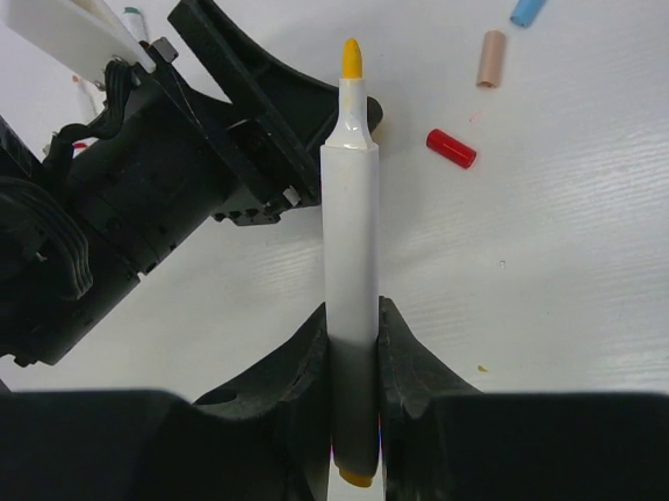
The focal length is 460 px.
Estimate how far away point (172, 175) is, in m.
0.19
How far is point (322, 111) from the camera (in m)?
0.23
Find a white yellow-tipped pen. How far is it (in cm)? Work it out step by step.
Position in the image: (350, 154)
Endpoints: (325, 263), (378, 263)
Size in pixels = 378 - 325 = 53 px
Real size ~ 1.2 cm
Depth = focal length * real size / size in pixels = 460 * 1.2 / 53 = 10.4 cm
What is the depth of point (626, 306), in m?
0.25
